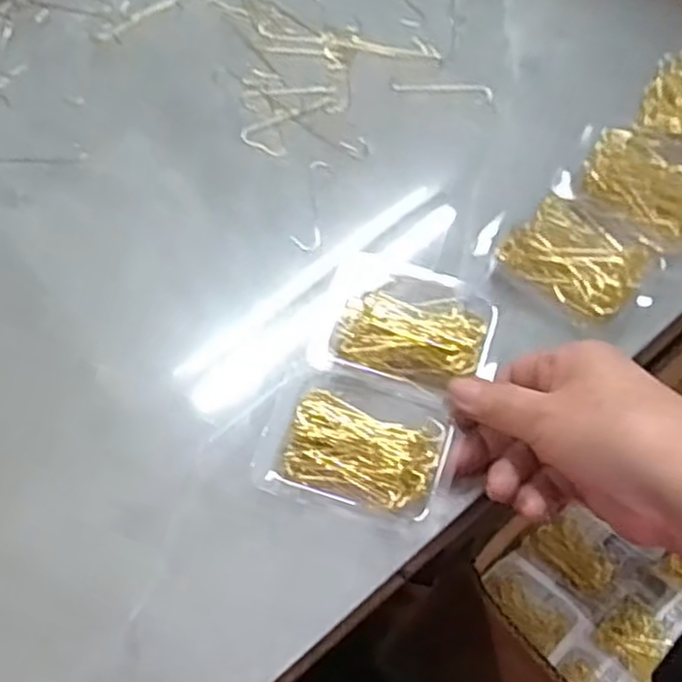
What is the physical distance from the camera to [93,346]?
1.283 ft

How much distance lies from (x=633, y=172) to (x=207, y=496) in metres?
0.30

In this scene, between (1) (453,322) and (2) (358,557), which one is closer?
(2) (358,557)

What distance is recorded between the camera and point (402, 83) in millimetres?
509

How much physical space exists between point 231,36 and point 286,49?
0.122ft

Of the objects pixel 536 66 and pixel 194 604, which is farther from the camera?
pixel 536 66

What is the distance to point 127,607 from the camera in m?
0.31

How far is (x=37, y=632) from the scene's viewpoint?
1.014 ft

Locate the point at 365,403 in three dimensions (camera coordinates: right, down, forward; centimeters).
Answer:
(1.1, 3.5, 36.5)

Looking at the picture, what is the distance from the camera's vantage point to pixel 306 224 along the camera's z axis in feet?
1.46

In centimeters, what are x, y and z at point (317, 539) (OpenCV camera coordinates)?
(-1.2, 9.5, 32.9)

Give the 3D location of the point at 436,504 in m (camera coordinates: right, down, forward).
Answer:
(0.045, 0.080, 0.340)

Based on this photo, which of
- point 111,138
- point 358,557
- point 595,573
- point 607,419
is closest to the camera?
point 607,419

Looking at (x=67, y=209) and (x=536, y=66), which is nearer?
(x=67, y=209)

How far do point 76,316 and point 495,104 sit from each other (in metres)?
0.29

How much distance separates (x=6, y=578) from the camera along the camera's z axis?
0.32 m

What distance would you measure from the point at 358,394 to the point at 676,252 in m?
0.21

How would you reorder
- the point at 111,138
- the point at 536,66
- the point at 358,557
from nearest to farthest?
1. the point at 358,557
2. the point at 111,138
3. the point at 536,66

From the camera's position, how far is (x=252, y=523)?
33.3 cm

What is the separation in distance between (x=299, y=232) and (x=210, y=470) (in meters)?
0.16

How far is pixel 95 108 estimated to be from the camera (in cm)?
49.0

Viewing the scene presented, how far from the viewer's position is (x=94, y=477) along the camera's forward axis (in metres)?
0.35

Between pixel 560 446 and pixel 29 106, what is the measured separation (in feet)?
1.28
